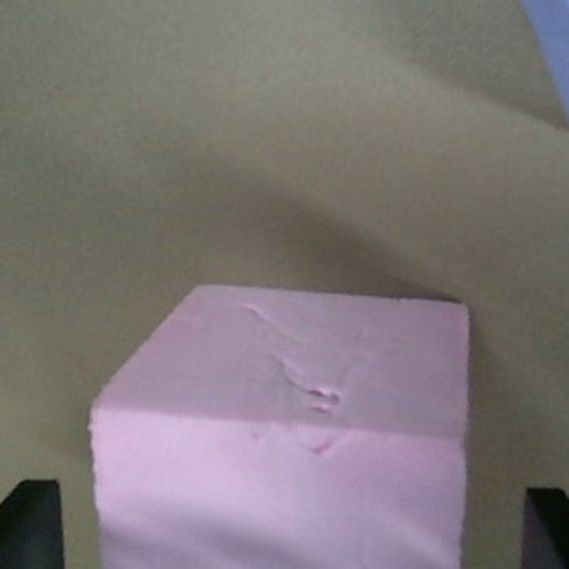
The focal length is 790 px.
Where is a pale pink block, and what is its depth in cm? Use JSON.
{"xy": [280, 462], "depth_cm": 12.8}
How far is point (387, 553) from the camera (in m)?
0.129
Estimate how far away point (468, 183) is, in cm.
17.1
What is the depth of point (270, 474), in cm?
12.9
